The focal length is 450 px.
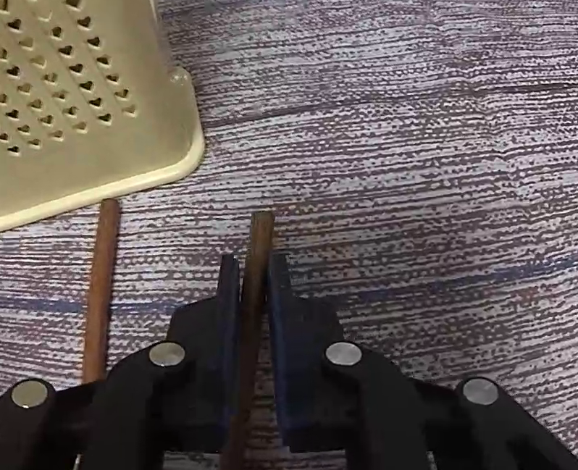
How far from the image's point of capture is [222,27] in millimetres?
202

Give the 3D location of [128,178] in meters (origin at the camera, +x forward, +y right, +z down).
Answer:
(0.158, -0.060, -0.020)

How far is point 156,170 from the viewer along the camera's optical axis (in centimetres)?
15.9

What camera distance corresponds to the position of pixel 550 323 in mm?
122

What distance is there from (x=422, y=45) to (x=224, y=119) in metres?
0.095

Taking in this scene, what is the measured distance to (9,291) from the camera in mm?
147

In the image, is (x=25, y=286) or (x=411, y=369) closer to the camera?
(x=411, y=369)

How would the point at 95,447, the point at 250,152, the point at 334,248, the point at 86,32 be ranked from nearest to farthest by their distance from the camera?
the point at 95,447 < the point at 86,32 < the point at 334,248 < the point at 250,152

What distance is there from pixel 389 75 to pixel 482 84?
41 mm

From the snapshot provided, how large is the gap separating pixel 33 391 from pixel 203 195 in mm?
103

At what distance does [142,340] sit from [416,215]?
9.8cm

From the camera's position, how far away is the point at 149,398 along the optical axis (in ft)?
0.225

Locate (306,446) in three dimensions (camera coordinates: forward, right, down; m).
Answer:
(0.073, 0.004, 0.038)

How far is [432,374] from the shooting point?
0.400 ft

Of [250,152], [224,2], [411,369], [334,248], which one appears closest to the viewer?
[411,369]

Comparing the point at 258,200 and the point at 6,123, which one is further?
the point at 258,200

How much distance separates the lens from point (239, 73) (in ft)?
0.606

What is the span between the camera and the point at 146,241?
0.151m

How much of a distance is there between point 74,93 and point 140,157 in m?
0.038

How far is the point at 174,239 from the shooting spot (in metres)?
0.151

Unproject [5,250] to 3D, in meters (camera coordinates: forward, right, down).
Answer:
(0.155, -0.114, 0.011)

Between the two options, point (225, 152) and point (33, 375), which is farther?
point (225, 152)
